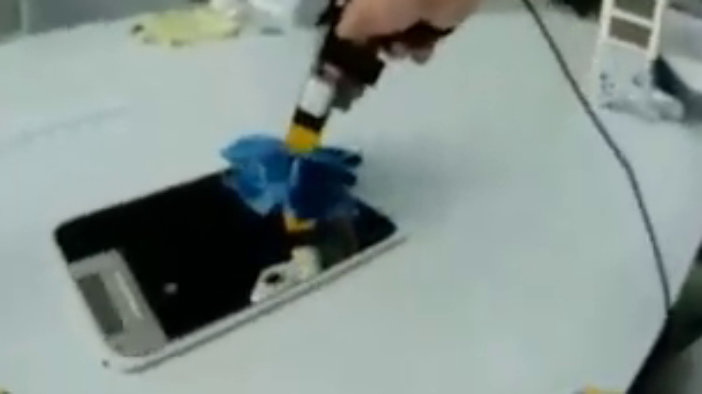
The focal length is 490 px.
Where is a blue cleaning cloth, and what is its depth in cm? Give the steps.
Pixel: (311, 184)
Endpoints: (227, 170), (351, 187)
Size in the image = sqrt((351 - 227)**2 + (187 - 170)**2) = 125 px
True size ~ 11.0 cm
Distance from the camera = focal length * true size / size in the image = 490 * 11.0 / 125 = 43.1 cm
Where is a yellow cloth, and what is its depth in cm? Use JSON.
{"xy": [184, 26], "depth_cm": 96.3}
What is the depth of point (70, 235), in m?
0.357
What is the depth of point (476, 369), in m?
0.256
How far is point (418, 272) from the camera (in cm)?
33.5
